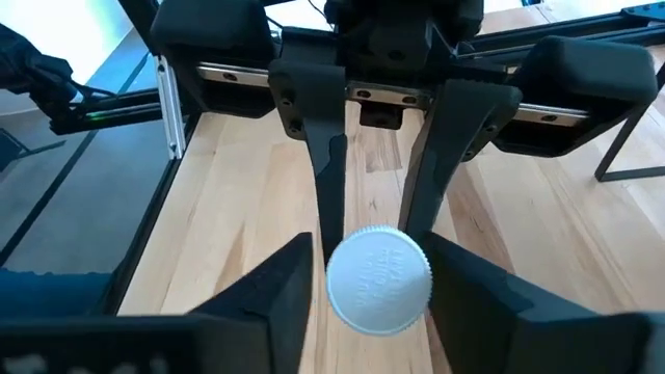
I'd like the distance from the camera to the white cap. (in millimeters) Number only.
95
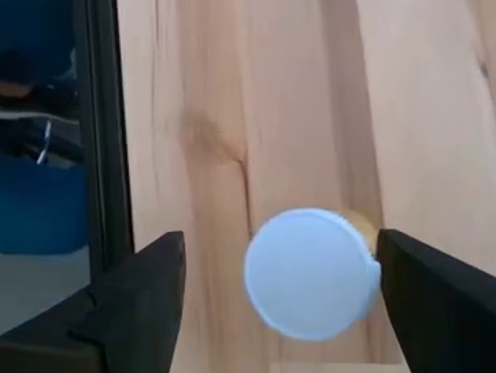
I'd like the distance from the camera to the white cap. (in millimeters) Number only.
90
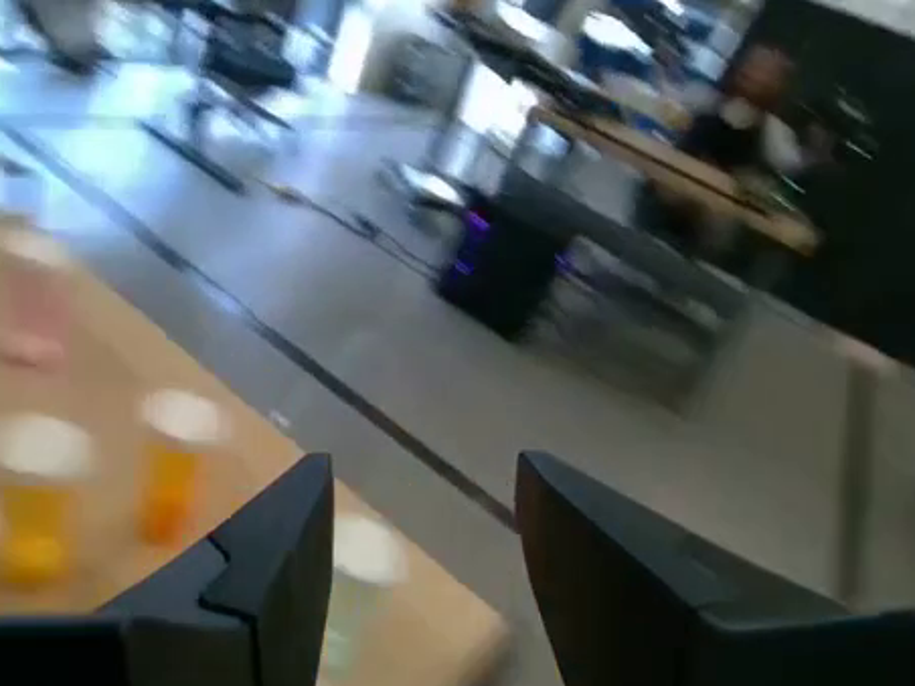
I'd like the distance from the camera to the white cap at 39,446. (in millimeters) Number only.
202
